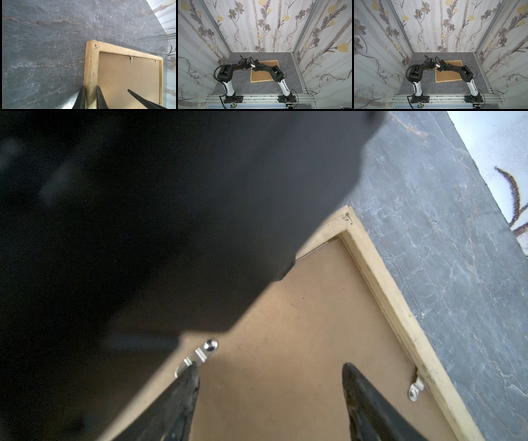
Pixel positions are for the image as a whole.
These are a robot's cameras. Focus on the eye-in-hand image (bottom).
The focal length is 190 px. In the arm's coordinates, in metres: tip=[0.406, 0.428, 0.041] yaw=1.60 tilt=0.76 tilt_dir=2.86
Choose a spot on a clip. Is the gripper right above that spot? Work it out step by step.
Clip: at (204, 351)
Going straight down, the gripper lands at: (258, 366)
Gap right in the image ~ -0.033 m
Gap up in the image ~ 0.010 m
Image right, in the arm's axes = (cos(yaw), sin(yaw)) = (cos(1.60), sin(1.60)) = (-0.029, 1.000)
Image up, in the arm's axes = (-sin(yaw), cos(yaw)) = (-1.000, -0.029)
Move = gap right * image right + gap up * image up = -0.033 * (-0.029, 1.000) + 0.010 * (-1.000, -0.029) = (-0.009, -0.033) m
Target = tip + move = (0.406, 0.428) + (-0.009, -0.033) = (0.397, 0.395) m
Distance to move = sqrt((-0.009)**2 + (-0.033)**2) = 0.034 m
Lined up (within 0.02 m)? 0.034 >= 0.02, so no
